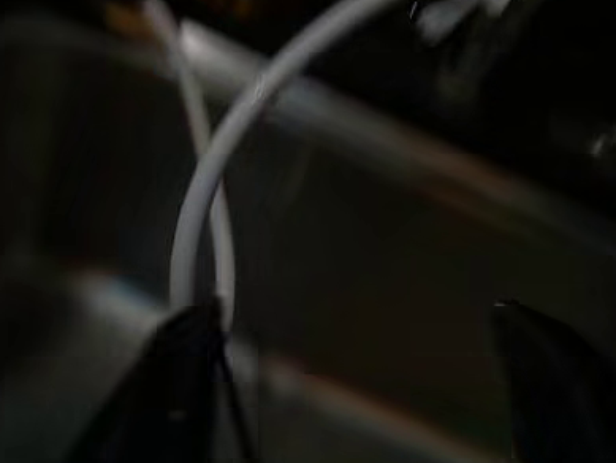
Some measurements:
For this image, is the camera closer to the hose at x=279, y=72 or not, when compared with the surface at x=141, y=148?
Yes.
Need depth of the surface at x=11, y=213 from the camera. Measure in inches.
15.1 in.
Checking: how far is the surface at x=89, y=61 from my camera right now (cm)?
36.3 cm.
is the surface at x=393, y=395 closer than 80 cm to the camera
Yes.
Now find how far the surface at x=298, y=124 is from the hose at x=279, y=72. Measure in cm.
11.1 cm.
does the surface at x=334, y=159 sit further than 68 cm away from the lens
No.
